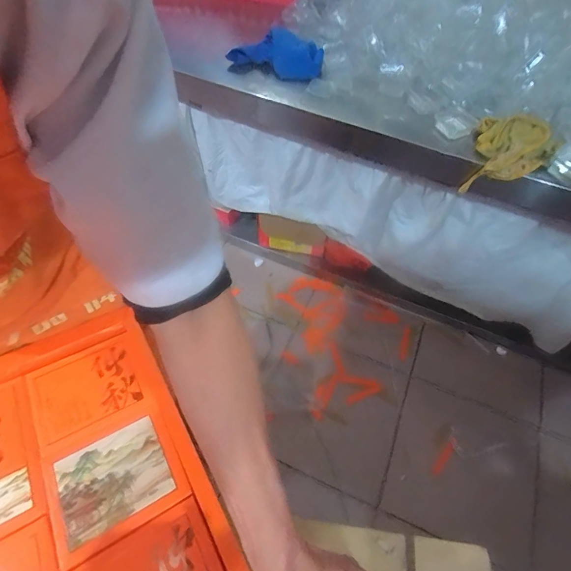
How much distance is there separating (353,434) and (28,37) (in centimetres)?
113.8

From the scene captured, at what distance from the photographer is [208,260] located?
0.793 ft

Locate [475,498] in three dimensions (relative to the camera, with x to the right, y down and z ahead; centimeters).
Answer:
(51.3, 57.2, 97.8)

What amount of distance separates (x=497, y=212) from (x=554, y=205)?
124 mm

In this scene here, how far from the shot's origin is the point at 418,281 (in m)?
1.20

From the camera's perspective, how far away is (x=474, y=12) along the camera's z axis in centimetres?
82.5

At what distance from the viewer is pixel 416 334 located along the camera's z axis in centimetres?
127.7

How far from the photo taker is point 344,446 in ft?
3.49

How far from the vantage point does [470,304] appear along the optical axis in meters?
1.16

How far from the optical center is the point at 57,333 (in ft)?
1.54

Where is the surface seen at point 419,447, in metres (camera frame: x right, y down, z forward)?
(0.397, 0.481, 1.076)

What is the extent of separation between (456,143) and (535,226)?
289 millimetres

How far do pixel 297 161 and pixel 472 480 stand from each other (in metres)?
1.00

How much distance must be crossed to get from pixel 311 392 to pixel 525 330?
68.8 centimetres

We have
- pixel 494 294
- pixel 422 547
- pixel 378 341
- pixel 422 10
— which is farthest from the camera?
pixel 378 341

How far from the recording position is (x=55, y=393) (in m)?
0.43

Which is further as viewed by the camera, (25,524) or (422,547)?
(422,547)

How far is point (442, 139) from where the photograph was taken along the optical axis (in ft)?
2.55

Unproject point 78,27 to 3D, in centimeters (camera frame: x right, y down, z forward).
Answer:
(-7.3, -9.1, 12.8)

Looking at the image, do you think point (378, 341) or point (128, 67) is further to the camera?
point (378, 341)

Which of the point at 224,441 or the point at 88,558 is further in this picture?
the point at 88,558

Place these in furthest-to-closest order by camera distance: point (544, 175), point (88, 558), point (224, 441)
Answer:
1. point (544, 175)
2. point (88, 558)
3. point (224, 441)

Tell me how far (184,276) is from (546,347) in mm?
1246
